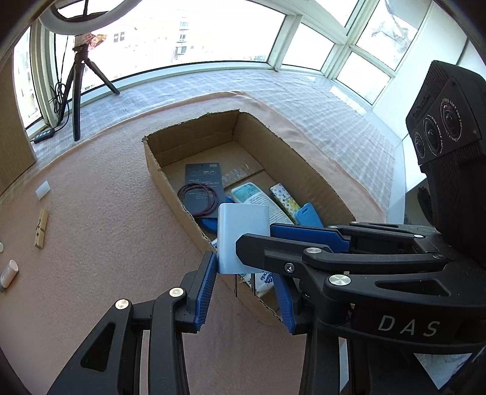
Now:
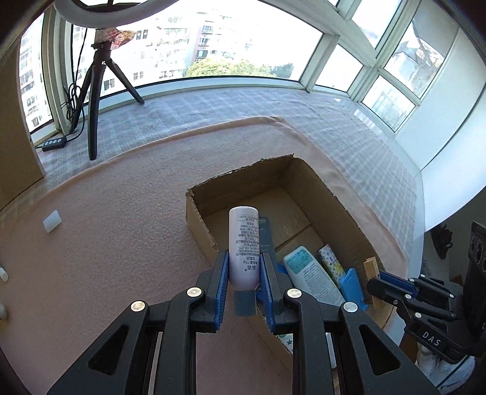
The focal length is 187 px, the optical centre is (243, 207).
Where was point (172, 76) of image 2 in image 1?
[145, 68]
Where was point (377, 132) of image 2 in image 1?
[354, 106]
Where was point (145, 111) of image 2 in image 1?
[120, 99]
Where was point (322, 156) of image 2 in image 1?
[281, 118]
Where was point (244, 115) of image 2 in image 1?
[207, 92]
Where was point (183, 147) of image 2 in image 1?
[151, 120]
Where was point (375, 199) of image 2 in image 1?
[342, 155]
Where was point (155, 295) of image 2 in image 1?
[119, 231]
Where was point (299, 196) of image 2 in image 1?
[250, 145]
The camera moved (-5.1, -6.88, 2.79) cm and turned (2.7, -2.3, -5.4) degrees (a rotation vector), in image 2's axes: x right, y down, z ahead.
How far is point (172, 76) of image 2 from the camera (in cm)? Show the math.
Same point in image 1: (145, 68)
Lens distortion: too large to triangulate
Estimated depth ≈ 38.0 cm
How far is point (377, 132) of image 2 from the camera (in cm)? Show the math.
Same point in image 1: (354, 106)
Lens distortion: too large to triangulate
Estimated depth ≈ 80.2 cm
